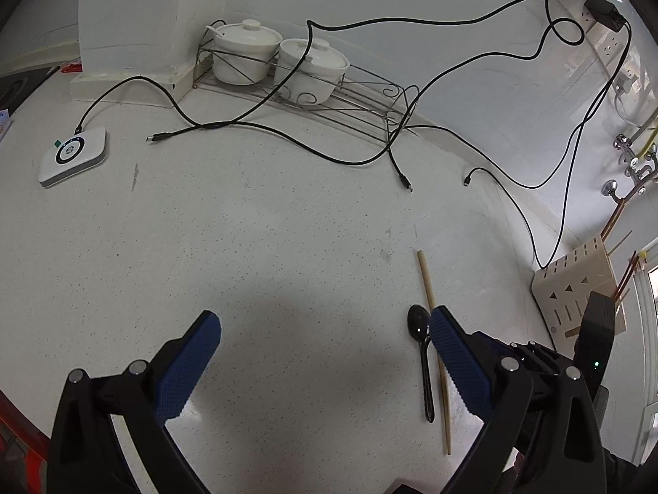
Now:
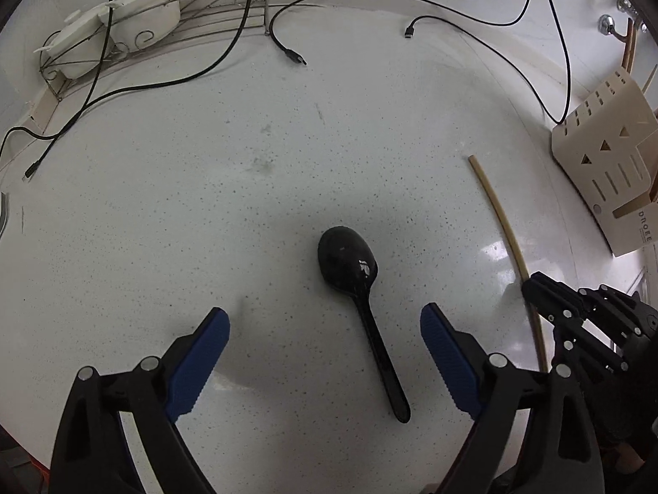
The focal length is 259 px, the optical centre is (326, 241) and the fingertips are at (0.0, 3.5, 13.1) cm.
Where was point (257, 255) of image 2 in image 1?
[378, 308]
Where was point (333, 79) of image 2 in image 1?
[423, 209]
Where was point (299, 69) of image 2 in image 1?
[406, 193]
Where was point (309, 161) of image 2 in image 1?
[409, 262]
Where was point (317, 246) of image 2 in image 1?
[407, 312]
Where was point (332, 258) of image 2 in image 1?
[414, 320]
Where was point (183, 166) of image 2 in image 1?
[337, 233]
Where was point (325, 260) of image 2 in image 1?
[410, 320]
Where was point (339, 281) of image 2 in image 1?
[415, 334]
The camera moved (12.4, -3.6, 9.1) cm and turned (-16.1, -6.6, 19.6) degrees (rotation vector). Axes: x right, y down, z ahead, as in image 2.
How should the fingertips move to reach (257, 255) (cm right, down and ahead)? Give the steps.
Match in image 1: (378, 308)
Lens distortion: small
Corrected for the turn = (378, 308) rotated by (16.1, 6.6, -19.6) degrees = (416, 210)
Shift in x = 416 - 257 = 159 px
Pixels from centre = 416 - 326 = 90 px
Depth = (focal length * move right - pixels from centre * move ahead) / shift = (259 * 12.4 - 90 * 9.1) / 159 = (3211.6 - 819) / 159 = 2392.6 / 159 = 15.0 cm
Right of the camera = (x - centre x) * depth / focal length = (257 - 326) * 15.0 / 259 = -4.0 cm
Down from the camera = (y - centre y) * depth / focal length = (255 - 241) * 15.0 / 259 = 0.8 cm
Offset = (right, down, depth) - fingertips = (-4.0, 0.8, 15.0) - (0.0, 3.5, 13.1) = (-4.0, -2.7, 1.9) cm
Is that point where the fingertips would close? no
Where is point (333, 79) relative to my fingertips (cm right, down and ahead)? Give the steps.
Match in image 1: (423, 209)
Lens distortion: too large to triangulate
Estimated depth: about 19.3 cm
Right of the camera: about 0.6 cm
Down from the camera: about -14.0 cm
Offset = (right, down, depth) - fingertips = (0.6, -14.0, 19.3) - (0.0, 3.5, 13.1) = (0.6, -17.5, 6.2) cm
Is that point where the fingertips would close? no
